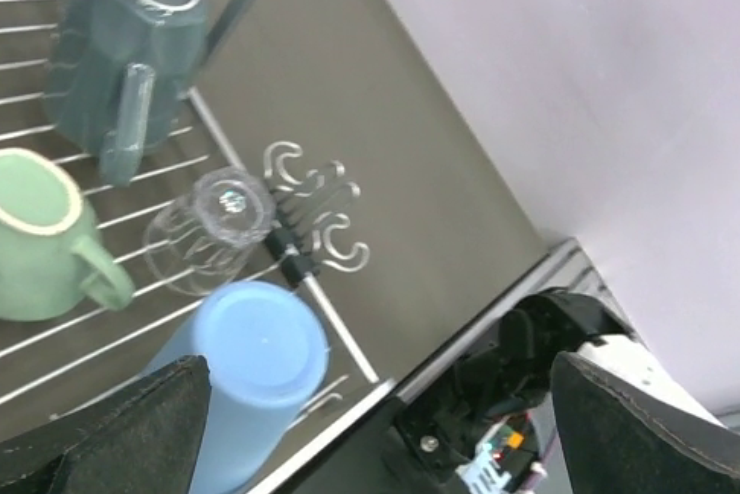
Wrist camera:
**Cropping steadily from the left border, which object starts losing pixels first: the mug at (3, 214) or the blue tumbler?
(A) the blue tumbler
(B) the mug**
B

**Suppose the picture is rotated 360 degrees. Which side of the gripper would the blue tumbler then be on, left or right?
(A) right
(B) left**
B

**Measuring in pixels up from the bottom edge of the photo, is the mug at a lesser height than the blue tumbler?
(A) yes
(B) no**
B

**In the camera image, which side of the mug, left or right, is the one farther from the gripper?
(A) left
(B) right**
A

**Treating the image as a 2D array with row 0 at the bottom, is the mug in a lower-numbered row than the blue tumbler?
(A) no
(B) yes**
A

